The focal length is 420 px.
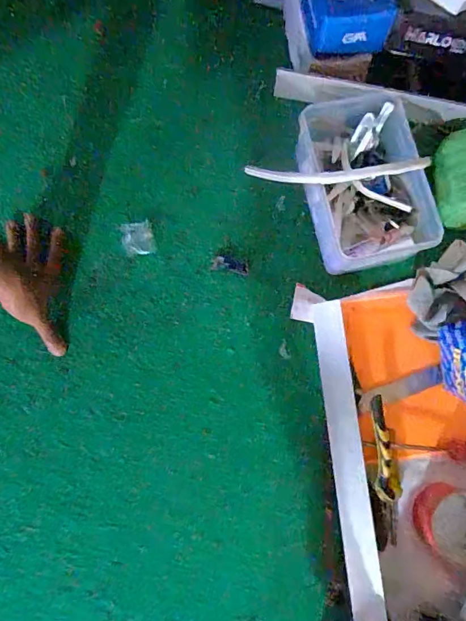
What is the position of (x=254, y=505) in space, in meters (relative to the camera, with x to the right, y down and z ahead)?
(0.029, 0.266, 0.577)

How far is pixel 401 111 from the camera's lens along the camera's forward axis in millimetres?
607

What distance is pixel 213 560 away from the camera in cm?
56.3

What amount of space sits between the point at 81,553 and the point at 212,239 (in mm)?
469

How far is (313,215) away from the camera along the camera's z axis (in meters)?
0.62

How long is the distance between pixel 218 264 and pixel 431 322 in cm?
31.3

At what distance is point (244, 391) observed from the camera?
604 millimetres

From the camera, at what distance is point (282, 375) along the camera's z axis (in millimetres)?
606

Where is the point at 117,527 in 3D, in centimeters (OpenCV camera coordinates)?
(-15.4, 28.9, 56.5)

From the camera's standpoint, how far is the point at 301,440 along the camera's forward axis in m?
0.58

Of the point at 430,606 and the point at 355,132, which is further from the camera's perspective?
the point at 355,132

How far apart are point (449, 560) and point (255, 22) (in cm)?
88.5

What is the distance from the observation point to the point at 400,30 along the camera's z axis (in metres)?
0.60

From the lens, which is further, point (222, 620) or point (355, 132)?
point (355, 132)

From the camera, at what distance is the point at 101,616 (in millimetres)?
543

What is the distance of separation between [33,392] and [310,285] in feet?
1.42

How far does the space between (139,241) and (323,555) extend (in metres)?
0.51

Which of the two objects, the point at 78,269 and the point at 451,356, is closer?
the point at 451,356

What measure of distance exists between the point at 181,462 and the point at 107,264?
1.003 ft

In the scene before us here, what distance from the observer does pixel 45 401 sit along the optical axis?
1.947 feet

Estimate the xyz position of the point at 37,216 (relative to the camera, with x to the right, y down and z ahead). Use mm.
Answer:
(-295, -142, 641)
